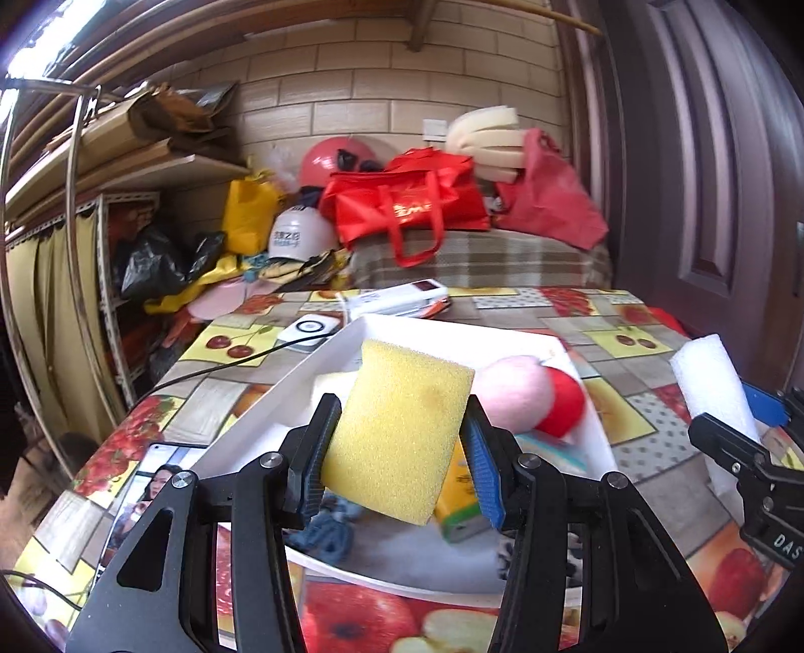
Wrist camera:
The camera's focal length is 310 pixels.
After swapping the red plush ball at pixel (566, 410) with the yellow sponge at pixel (397, 432), is the yellow sponge at pixel (397, 432) on the right or left side of the red plush ball at pixel (566, 410), as seen by the camera? Format: JSON
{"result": "right"}
A list of the two items meant to run from left to right was accidentally written right to left. Which item heads that mistaken list, the yellow sponge at pixel (397, 432) or the red plush ball at pixel (566, 410)? Format: JSON
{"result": "the red plush ball"}
If a lamp at the camera lit two equally pale objects, which would get more light, the red plush ball at pixel (566, 410) or the yellow sponge at pixel (397, 432)? Format: JSON
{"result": "the yellow sponge"}
Would `dist(the red plush ball at pixel (566, 410)) < dist(the yellow sponge at pixel (397, 432))` evaluate to true, with dist measured from the camera? Format: JSON
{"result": "no"}
